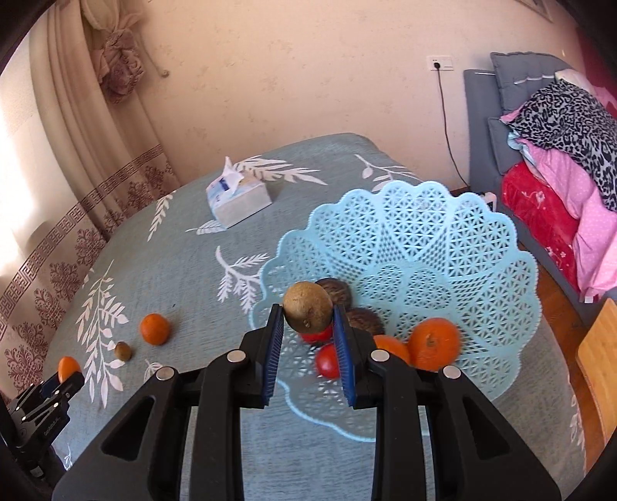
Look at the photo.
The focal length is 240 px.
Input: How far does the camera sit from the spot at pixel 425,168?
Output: 121.8 centimeters
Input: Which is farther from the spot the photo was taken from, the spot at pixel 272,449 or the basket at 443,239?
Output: The basket at 443,239
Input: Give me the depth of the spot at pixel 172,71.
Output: 74.7 centimeters
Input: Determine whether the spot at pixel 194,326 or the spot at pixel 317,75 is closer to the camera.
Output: The spot at pixel 194,326
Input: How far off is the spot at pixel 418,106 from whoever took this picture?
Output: 98.4 centimeters
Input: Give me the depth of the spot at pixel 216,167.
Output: 110.4 centimeters
